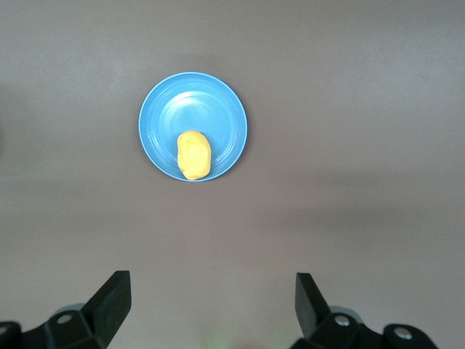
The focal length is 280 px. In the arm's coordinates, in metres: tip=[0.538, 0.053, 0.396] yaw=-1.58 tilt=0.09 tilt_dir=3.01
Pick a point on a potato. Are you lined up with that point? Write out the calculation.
Potato: at (194, 150)
Going straight down, the gripper lands at: (228, 166)
Error right in the image ~ -0.058 m
Error up in the image ~ 0.035 m
Image right, in the arm's axes = (cos(yaw), sin(yaw)) = (cos(-1.58), sin(-1.58)) = (-0.009, -1.000)
Image up, in the arm's axes = (-sin(yaw), cos(yaw)) = (1.000, -0.009)
Move = error right * image right + error up * image up = -0.058 * (-0.009, -1.000) + 0.035 * (1.000, -0.009) = (0.036, 0.058) m
New position = tip + move = (0.538, 0.053) + (0.036, 0.058) = (0.574, 0.111) m
Length of the move = sqrt(0.036**2 + 0.058**2) = 0.068 m
Lined up (within 0.02 m)? 0.068 >= 0.02, so no
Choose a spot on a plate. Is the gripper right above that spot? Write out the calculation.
Plate: at (192, 101)
Going straight down, the gripper lands at: (228, 166)
Error right in the image ~ -0.064 m
Error up in the image ~ 0.123 m
Image right, in the arm's axes = (cos(yaw), sin(yaw)) = (cos(-1.58), sin(-1.58)) = (-0.009, -1.000)
Image up, in the arm's axes = (-sin(yaw), cos(yaw)) = (1.000, -0.009)
Move = error right * image right + error up * image up = -0.064 * (-0.009, -1.000) + 0.123 * (1.000, -0.009) = (0.124, 0.063) m
New position = tip + move = (0.538, 0.053) + (0.124, 0.063) = (0.662, 0.116) m
Length of the move = sqrt(0.124**2 + 0.063**2) = 0.139 m
Lined up (within 0.02 m)? 0.139 >= 0.02, so no
